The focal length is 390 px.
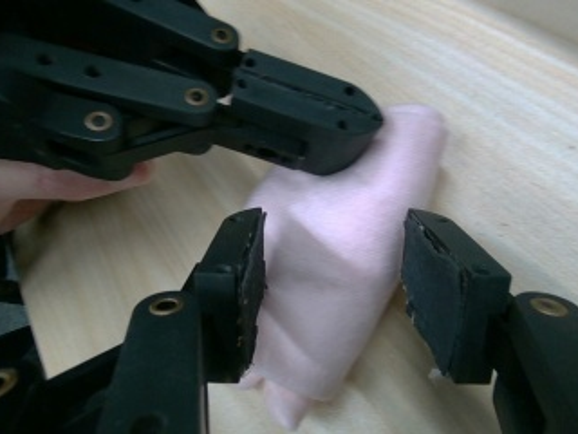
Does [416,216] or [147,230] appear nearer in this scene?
[416,216]

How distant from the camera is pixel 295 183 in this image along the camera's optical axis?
0.382ft

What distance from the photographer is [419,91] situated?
5.49 inches

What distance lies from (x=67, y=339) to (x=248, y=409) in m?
0.096

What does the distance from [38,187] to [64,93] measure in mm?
35

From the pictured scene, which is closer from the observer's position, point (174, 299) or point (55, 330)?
point (174, 299)

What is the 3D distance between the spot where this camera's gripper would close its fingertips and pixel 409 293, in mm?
29

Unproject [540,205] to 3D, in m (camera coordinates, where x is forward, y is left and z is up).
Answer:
(0.112, -0.074, 0.003)

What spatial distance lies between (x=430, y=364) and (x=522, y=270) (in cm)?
3.7

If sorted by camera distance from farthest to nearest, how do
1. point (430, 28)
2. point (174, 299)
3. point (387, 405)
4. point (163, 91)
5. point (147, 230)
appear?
point (147, 230) > point (430, 28) > point (387, 405) > point (163, 91) > point (174, 299)

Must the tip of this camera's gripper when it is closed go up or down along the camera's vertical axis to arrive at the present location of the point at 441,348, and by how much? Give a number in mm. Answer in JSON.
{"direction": "down", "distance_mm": 19}

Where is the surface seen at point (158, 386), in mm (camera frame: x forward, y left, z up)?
(51, 17, -22)

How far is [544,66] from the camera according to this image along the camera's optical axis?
0.123 m

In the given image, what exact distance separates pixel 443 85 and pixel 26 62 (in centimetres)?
12.3

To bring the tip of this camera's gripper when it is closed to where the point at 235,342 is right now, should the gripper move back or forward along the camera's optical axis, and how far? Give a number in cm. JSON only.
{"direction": "back", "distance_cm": 4.1}

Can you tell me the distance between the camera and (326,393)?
0.356 feet

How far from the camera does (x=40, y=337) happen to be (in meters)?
0.182

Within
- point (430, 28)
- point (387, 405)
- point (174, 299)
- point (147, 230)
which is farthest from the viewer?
point (147, 230)

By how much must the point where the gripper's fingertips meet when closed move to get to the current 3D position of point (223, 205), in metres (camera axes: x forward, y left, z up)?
(0.049, 0.039, 0.011)

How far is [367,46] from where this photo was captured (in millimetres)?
155

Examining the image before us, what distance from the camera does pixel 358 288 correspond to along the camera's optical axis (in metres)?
0.106

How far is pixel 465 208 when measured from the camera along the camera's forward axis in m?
0.121

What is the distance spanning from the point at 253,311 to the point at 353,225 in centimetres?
3.9

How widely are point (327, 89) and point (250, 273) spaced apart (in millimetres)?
53

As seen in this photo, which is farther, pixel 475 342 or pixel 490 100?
pixel 490 100

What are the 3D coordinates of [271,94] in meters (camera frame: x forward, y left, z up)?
(0.098, 0.004, 0.030)

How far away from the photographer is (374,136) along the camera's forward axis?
104 millimetres
